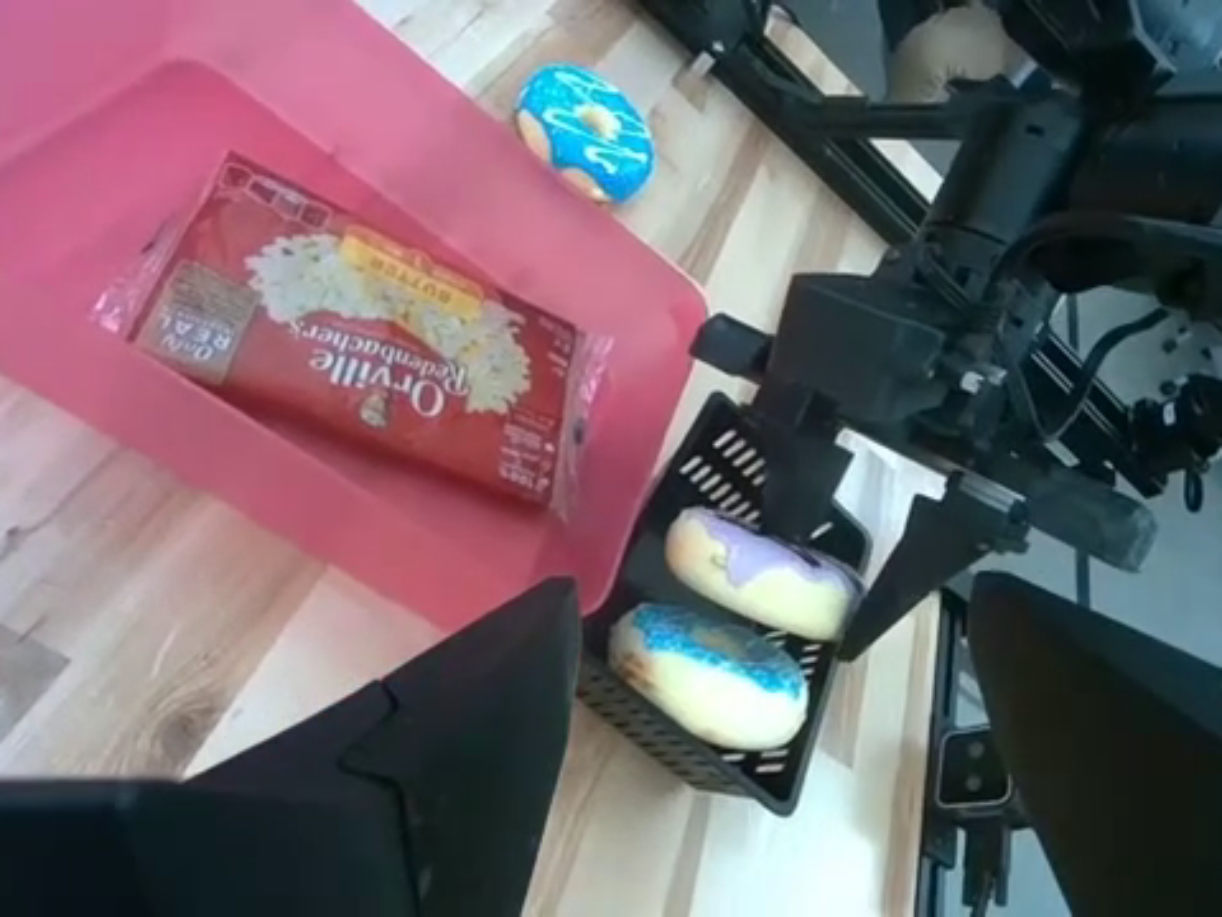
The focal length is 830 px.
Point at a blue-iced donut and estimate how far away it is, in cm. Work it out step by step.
Pixel: (584, 128)
Opposite edges: (527, 82), (646, 177)
Size in pixels = √((646 - 527)² + (177 - 82)²) = 152 px
Physical size ≈ 8.1 cm
Depth = focal length × physical size / size in pixels = 830 × 8.1 / 152 = 44.2 cm
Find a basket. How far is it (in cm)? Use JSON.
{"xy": [714, 475], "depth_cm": 39.7}
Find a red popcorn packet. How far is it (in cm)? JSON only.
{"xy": [344, 334], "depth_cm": 32.0}
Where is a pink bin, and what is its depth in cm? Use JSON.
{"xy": [75, 103], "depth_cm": 30.1}
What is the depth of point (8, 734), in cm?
22.4
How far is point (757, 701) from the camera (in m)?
0.308
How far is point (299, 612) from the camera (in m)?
0.285
